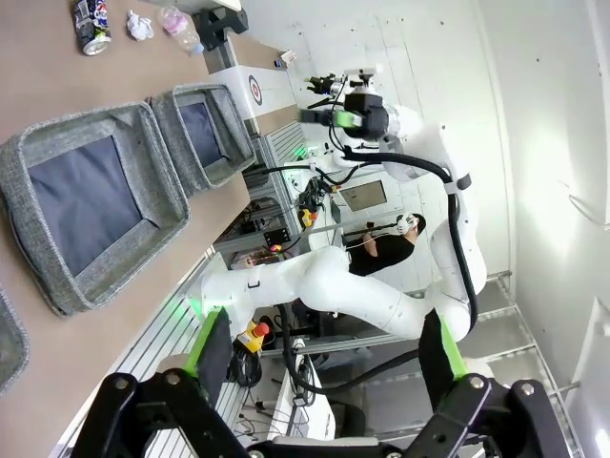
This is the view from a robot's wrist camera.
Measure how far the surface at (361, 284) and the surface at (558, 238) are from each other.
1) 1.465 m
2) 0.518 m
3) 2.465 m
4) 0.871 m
3
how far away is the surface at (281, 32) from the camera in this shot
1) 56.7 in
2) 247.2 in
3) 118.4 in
3
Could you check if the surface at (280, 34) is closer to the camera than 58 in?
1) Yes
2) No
2
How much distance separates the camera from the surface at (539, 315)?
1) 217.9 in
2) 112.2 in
2
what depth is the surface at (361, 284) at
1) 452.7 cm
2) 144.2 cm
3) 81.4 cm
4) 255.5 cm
3
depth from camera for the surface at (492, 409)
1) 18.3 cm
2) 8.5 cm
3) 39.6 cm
2
